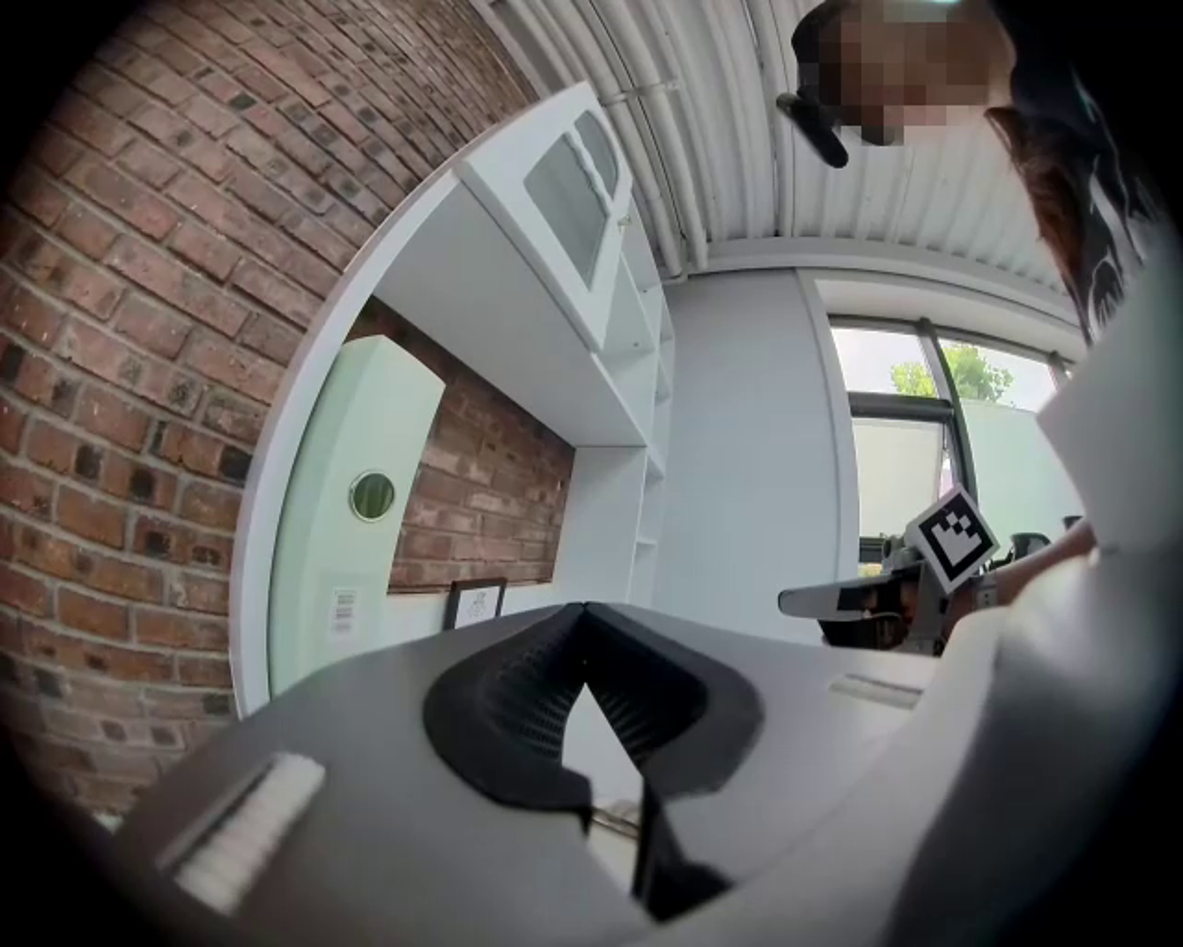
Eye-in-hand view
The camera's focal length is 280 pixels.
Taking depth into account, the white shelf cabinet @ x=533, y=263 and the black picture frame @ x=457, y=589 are 503 millimetres apart.
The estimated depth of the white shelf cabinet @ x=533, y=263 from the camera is 267 millimetres.
